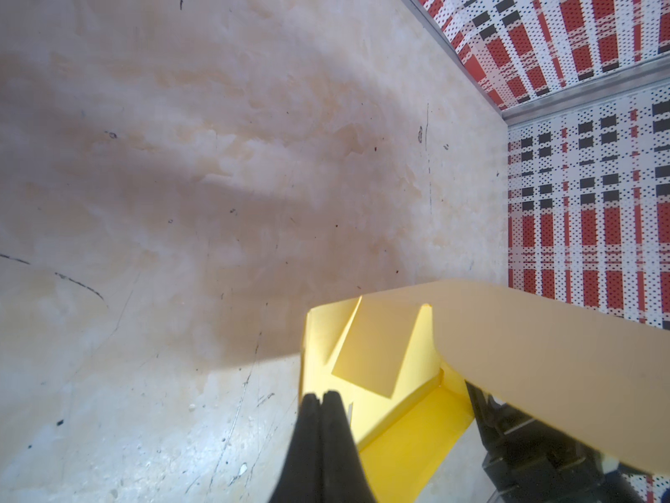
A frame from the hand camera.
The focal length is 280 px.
Of point 119,17 and point 564,297, the one farther from the camera is point 564,297.
The distance from the camera to point 510,249 is seventy centimetres.
From where the picture was taken, point 32,161 is about thirteen centimetres away.
The camera depth at point 602,66 is fifty-six centimetres.
From point 101,86 to point 32,161 it is five centimetres.
